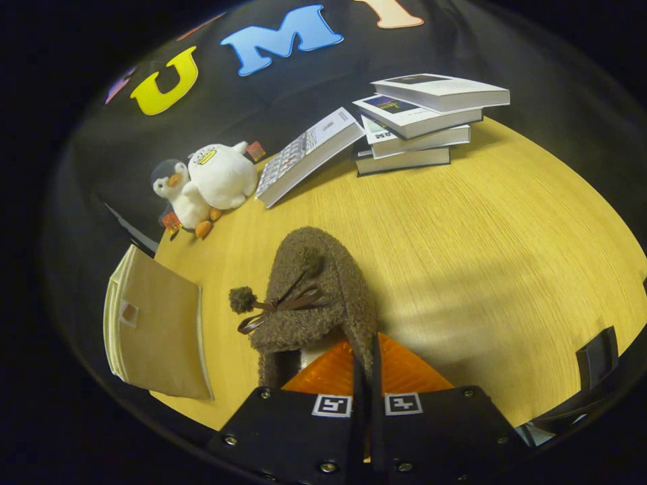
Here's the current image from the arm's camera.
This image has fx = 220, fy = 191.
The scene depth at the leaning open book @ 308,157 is 35 cm.
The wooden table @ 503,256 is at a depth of 18 cm.
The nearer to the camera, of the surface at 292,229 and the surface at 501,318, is the surface at 501,318.
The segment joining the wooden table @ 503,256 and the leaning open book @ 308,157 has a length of 34 cm.
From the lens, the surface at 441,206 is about 26 cm away.
